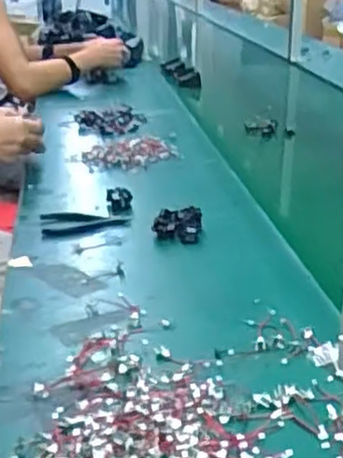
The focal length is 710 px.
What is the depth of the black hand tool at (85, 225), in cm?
96.3
